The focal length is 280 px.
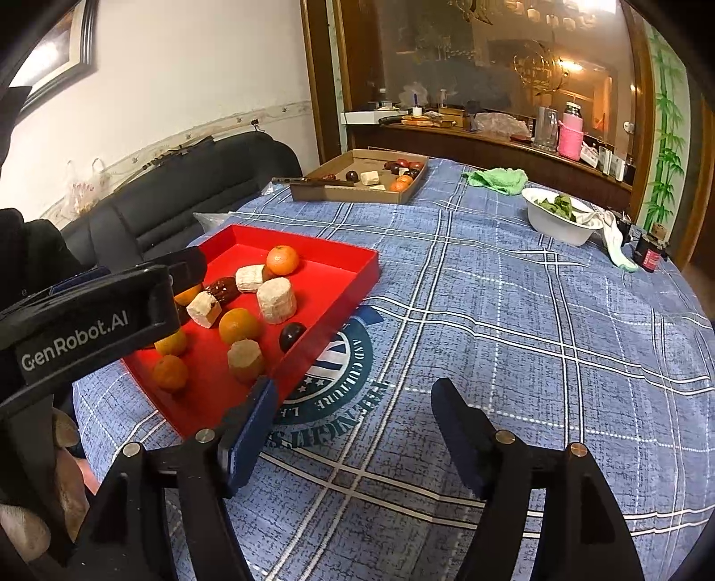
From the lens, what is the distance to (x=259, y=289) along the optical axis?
0.794ft

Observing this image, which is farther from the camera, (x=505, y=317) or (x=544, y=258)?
(x=544, y=258)

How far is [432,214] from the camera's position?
1.237 feet

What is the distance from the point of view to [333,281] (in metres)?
0.290

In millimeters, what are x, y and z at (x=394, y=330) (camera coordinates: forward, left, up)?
(236, -36, -20)

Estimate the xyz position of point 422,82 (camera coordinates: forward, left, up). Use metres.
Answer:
(0.875, -0.304, 0.993)

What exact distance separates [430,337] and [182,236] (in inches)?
43.38

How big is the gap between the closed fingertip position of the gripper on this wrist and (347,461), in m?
0.065

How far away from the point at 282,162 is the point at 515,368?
1.354 meters

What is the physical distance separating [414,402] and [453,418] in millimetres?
99

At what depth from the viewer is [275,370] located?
0.565 ft

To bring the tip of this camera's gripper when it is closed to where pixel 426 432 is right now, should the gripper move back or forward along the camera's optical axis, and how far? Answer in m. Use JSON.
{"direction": "forward", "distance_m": 0.033}

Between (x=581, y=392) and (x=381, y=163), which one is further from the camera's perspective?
(x=381, y=163)

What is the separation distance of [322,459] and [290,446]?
0.024 meters

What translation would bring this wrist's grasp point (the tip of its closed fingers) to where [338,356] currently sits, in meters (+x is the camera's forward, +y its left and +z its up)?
(0.086, 0.013, -0.002)

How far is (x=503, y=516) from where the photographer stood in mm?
42

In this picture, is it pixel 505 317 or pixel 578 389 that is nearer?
pixel 578 389

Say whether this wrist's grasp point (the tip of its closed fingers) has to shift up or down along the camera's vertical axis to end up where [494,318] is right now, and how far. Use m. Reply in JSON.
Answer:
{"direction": "up", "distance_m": 0.026}

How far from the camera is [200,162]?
3.137 feet

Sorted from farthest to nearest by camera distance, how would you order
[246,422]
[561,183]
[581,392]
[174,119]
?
[174,119] > [561,183] > [581,392] > [246,422]

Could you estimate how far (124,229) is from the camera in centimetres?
77.3

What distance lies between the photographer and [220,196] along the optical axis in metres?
1.040

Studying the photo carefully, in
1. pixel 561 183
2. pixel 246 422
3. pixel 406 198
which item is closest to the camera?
pixel 246 422

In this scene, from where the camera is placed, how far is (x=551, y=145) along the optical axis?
1.910ft

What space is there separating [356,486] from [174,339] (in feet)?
0.642

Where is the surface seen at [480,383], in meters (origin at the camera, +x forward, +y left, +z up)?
(0.186, -0.096, -0.057)

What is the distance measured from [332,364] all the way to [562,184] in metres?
0.869
